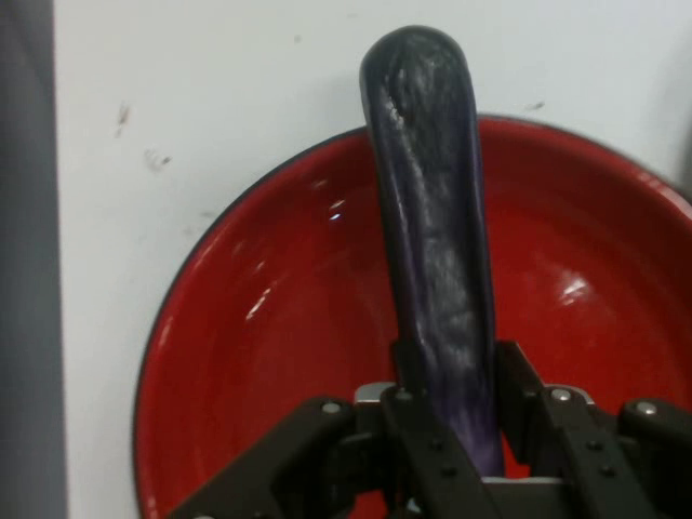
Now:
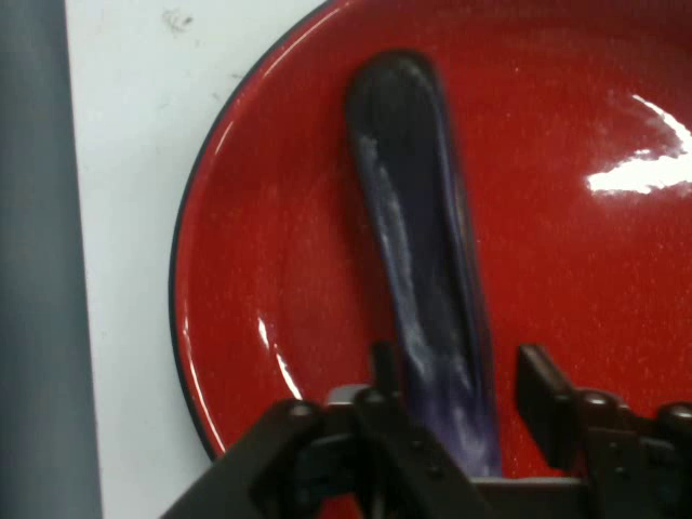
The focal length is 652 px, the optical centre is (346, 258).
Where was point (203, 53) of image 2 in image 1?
[180, 193]
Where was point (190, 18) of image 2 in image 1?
[168, 158]
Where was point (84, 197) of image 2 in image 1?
[66, 325]
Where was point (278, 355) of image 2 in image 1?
hidden
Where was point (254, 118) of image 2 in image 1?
[217, 268]
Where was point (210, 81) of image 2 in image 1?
[185, 220]
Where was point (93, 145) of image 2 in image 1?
[77, 276]
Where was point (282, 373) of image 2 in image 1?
hidden
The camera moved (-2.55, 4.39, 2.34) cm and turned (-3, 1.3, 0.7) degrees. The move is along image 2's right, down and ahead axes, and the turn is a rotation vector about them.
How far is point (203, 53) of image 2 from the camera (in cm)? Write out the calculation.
Same point in image 1: (180, 193)
Lens distortion: small
Without the rotation = (180, 193) rotated by (3, -1.3, -0.7) degrees = (162, 160)
Shift in y = 160 − 53 = 107 px
Pixels from centre = 160 − 258 = -98 px
Depth = (focal length × move down − pixels from centre × move ahead) / shift = (652 × 4.39 − (-98) × 2.34) / 107 = (2862.28 − (-229.32)) / 107 = 3091.6 / 107 = 28.9 cm
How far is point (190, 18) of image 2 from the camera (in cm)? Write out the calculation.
Same point in image 1: (168, 158)
Lens distortion: small
Without the rotation = (168, 158) rotated by (3, -1.3, -0.7) degrees = (149, 124)
Shift in y = 124 − 18 = 106 px
Pixels from centre = 124 − 258 = -134 px
Depth = (focal length × move down − pixels from centre × move ahead) / shift = (652 × 4.39 − (-134) × 2.34) / 106 = (2862.28 − (-313.56)) / 106 = 3175.84 / 106 = 30.0 cm
